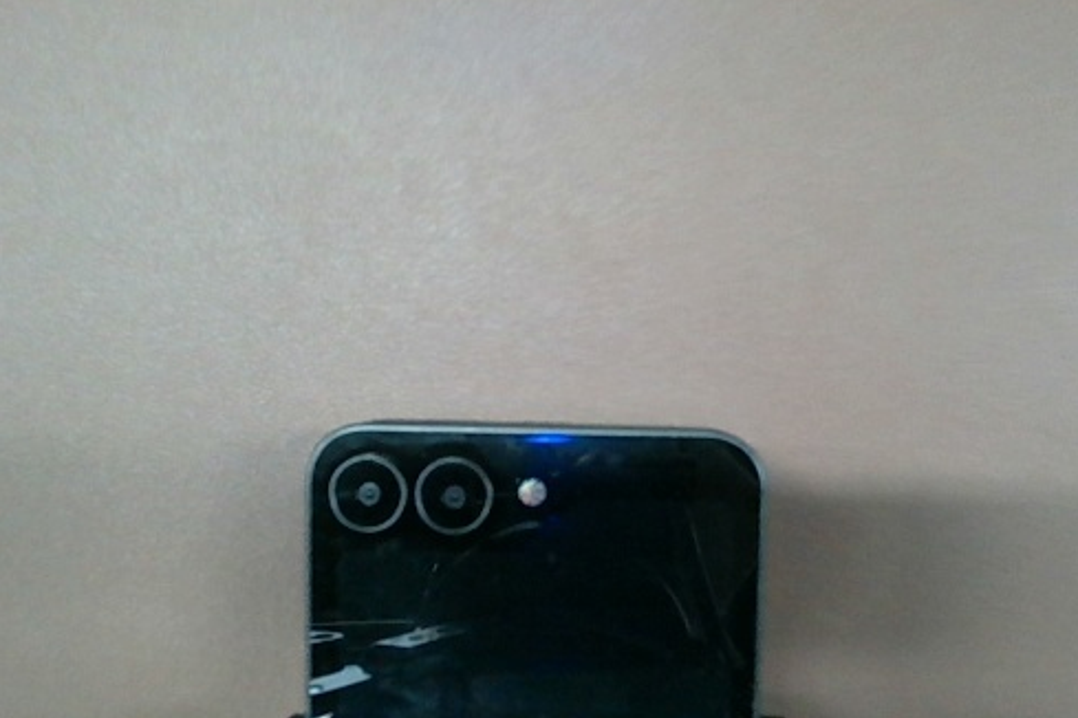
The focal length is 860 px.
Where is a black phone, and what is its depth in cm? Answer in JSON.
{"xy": [534, 626], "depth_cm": 13.6}
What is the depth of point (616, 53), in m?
0.161
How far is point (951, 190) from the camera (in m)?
0.164
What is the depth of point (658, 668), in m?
0.138
